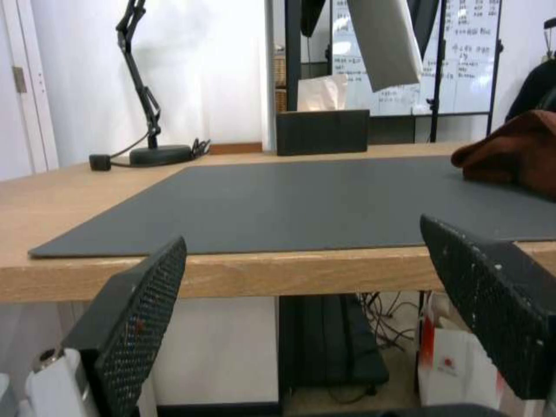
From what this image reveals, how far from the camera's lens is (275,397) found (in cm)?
101.4

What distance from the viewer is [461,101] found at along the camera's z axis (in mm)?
2697

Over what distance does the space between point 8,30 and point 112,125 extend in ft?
0.86

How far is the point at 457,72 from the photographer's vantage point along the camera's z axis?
8.642ft

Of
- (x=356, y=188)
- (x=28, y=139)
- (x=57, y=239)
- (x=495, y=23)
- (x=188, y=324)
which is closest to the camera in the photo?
(x=57, y=239)

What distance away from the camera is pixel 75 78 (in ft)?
2.63

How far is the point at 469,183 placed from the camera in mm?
379

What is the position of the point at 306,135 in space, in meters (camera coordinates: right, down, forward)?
(0.068, -0.142, 0.711)

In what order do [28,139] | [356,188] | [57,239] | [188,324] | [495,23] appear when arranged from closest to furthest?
[57,239], [356,188], [28,139], [188,324], [495,23]

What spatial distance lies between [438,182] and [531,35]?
3209mm

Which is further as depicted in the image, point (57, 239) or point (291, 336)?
point (291, 336)

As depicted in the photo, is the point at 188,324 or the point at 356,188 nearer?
the point at 356,188

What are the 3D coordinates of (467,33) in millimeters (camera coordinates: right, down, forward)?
(1708, -1209, 2546)

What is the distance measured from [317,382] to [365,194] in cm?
89.5

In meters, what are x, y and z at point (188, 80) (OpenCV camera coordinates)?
(-0.263, -0.283, 0.812)

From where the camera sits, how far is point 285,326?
1.30m

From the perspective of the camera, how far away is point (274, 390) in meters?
1.01

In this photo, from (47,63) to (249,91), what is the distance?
578 mm

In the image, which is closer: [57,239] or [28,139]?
[57,239]

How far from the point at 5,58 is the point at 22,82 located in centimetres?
4.3

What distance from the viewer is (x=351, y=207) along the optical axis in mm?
307

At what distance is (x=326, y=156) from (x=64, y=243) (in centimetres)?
53.7

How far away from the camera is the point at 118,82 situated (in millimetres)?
807
